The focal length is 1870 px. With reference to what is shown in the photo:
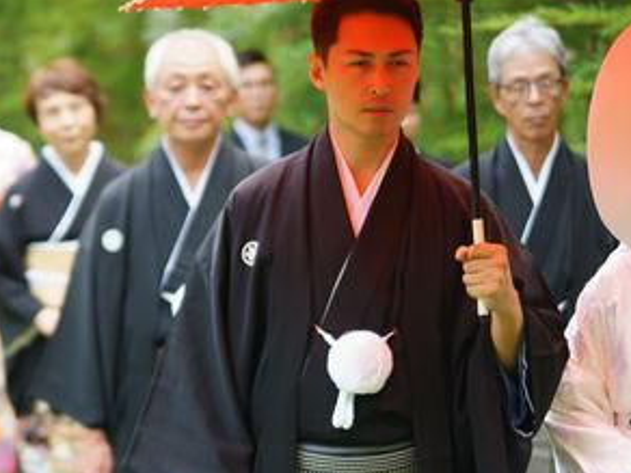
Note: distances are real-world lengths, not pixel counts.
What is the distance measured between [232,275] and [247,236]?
0.08m

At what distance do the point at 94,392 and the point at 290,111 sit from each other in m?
4.79

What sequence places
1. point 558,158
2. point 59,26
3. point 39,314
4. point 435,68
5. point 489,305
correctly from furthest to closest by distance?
point 59,26
point 435,68
point 39,314
point 558,158
point 489,305

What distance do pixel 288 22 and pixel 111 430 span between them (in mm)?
5246

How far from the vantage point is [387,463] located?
3.71 m

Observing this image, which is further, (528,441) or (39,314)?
(39,314)

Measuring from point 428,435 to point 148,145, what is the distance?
7.54 metres

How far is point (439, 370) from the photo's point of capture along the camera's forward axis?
368 centimetres

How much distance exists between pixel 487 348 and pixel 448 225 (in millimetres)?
269

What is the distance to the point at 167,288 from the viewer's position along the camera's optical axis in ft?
17.1

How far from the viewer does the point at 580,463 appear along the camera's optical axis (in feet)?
12.2

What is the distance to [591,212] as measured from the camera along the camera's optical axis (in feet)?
17.0

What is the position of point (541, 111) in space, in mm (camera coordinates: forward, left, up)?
(5179, -619, 344)

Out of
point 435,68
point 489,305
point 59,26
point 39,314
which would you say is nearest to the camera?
point 489,305

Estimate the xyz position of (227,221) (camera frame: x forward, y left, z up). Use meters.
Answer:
(3.79, 0.18, 0.03)

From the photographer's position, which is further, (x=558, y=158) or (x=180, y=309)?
(x=558, y=158)

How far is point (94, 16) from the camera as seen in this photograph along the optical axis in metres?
13.8

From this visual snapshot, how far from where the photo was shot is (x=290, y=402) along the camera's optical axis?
367cm

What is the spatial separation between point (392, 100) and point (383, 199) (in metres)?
0.20

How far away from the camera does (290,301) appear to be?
368 centimetres

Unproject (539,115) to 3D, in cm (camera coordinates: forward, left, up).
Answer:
(518, -61, 33)

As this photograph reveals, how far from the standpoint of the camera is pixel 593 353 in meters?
3.77

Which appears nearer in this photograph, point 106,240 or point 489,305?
point 489,305
